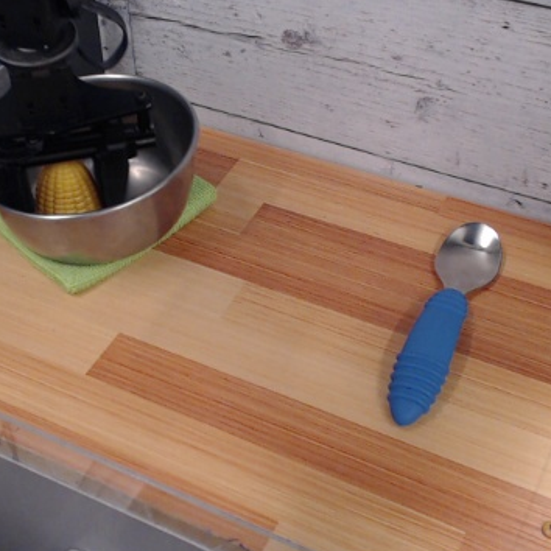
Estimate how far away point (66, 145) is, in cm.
48.0
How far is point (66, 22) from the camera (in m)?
0.434
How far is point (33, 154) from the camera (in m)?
0.479
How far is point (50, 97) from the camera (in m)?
0.447
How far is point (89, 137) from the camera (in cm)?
48.4
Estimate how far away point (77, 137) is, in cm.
48.4
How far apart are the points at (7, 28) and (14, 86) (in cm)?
2.9
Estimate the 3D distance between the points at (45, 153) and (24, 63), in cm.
6.7
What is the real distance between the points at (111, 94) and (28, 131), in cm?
4.7
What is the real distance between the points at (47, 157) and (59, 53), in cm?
7.1
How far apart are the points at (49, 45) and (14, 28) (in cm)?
1.6
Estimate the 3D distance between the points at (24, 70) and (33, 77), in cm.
1.3
